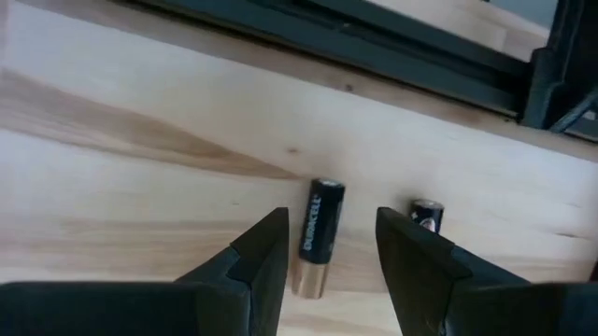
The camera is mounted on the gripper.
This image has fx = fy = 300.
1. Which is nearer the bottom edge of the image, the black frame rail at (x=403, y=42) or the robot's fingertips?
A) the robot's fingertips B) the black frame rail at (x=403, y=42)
A)
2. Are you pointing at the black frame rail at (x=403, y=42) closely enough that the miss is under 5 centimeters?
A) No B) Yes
A)
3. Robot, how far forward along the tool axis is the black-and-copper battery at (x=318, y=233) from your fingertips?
1.2 centimeters
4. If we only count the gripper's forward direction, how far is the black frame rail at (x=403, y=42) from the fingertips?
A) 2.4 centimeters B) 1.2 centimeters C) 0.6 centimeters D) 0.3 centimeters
A)
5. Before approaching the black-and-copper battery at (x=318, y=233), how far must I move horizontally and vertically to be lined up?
left: 0.5 centimeters / down: 1.3 centimeters
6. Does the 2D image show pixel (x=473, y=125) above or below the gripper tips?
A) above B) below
A)
